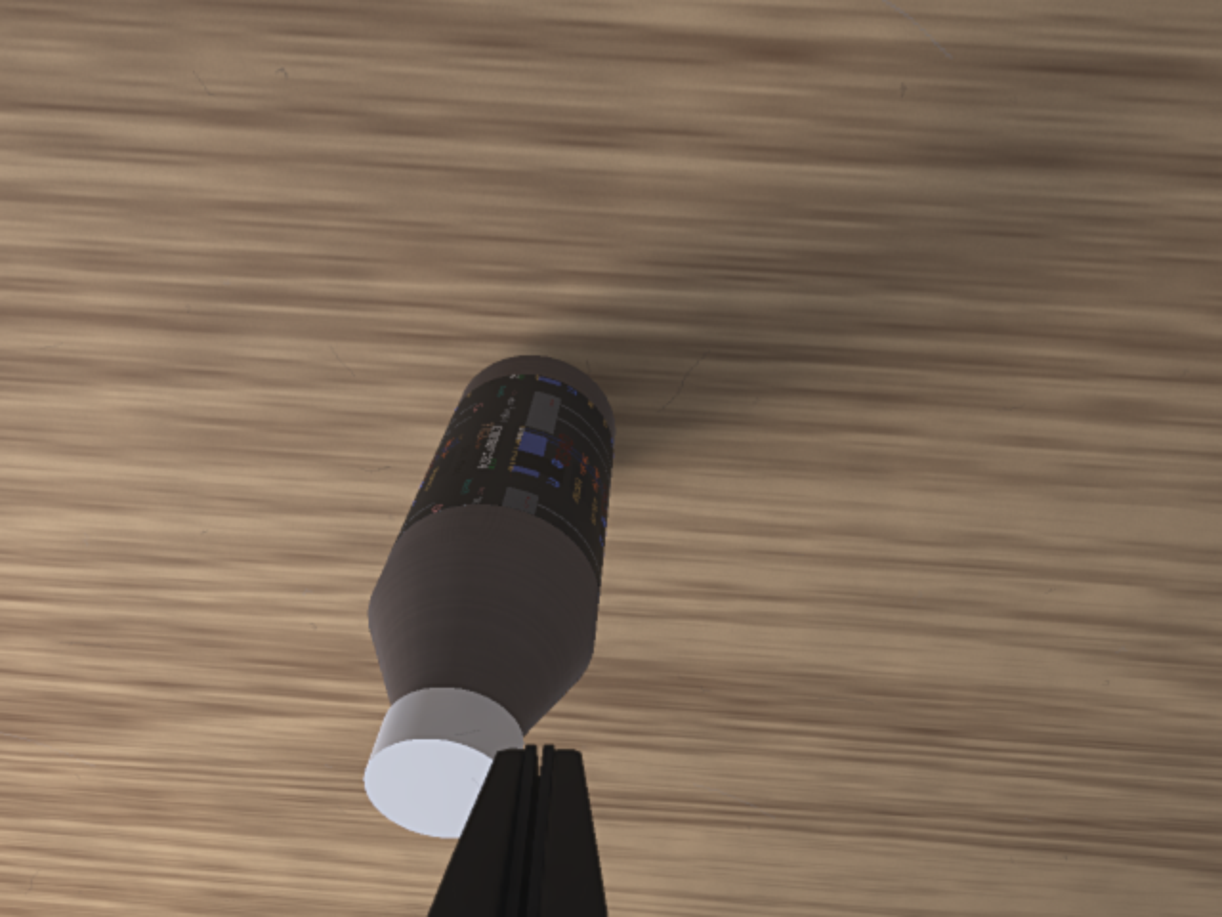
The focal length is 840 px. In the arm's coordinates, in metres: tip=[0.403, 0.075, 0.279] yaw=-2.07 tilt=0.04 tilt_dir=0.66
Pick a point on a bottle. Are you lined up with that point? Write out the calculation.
Bottle: at (489, 587)
Where the gripper would land: (617, 259)
Error right in the image: about -0.023 m
Error up in the image: about -0.039 m
Image right, in the arm's axes = (cos(yaw), sin(yaw)) = (cos(-2.07), sin(-2.07)) = (-0.479, -0.878)
Image up, in the arm's axes = (-sin(yaw), cos(yaw)) = (0.878, -0.479)
Move = error right * image right + error up * image up = -0.023 * (-0.479, -0.878) + (-0.039) * (0.878, -0.479) = (-0.023, 0.039) m
Target = tip + move = (0.403, 0.075) + (-0.023, 0.039) = (0.380, 0.114) m
Distance to move = sqrt((-0.023)^2 + 0.039^2) = 0.045 m
Lined up (within 0.02 m)? 0.045 >= 0.02, so no
